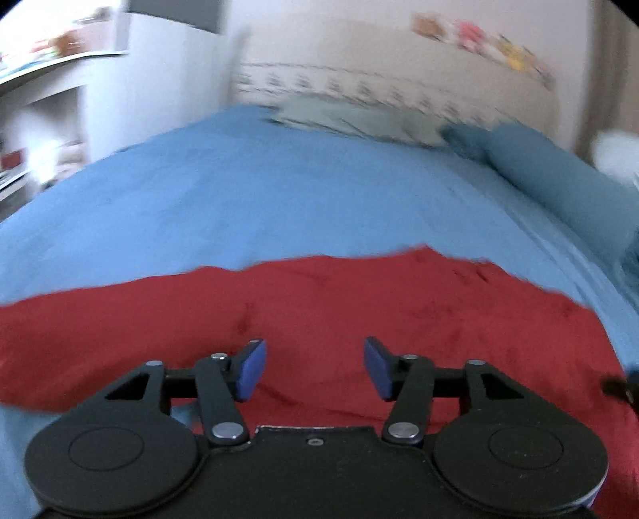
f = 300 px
Taking the point at (251, 180) as the closer one, how much farther is the point at (447, 176)?
Answer: 0.231m.
How far back from the lens is the point at (277, 385)?
Answer: 0.179m.
Checking: how far is the point at (539, 214) from the point at (97, 373)?
Answer: 0.867m.
So how far away from us is the point at (413, 137) in this picture?
Answer: 1.013m.
